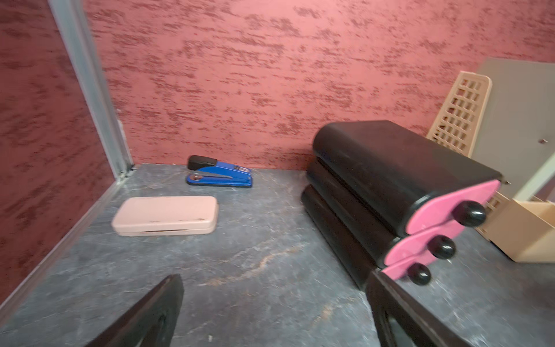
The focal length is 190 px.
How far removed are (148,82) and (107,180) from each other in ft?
0.82

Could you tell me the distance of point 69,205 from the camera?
38.4 cm

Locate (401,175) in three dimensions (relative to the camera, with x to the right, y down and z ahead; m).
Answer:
(0.154, 0.004, 0.238)

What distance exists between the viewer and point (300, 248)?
1.163 ft

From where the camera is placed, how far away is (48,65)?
33.3 centimetres

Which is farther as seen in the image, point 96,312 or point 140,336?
point 96,312

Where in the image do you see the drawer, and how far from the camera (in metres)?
[390, 180], 0.242 metres

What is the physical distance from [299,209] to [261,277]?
17.0cm

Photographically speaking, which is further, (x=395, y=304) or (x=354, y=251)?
(x=354, y=251)

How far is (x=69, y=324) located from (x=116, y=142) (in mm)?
369

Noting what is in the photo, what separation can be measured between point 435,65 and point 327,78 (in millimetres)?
273

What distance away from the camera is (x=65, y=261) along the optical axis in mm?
290

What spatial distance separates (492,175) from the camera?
0.824 ft

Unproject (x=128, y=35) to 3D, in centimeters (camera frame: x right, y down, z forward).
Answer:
(-29.8, -25.9, 39.4)

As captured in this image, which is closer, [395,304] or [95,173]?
[395,304]

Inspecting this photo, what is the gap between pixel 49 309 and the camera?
241mm

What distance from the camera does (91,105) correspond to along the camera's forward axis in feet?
1.39

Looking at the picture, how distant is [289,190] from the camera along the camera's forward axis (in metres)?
0.49
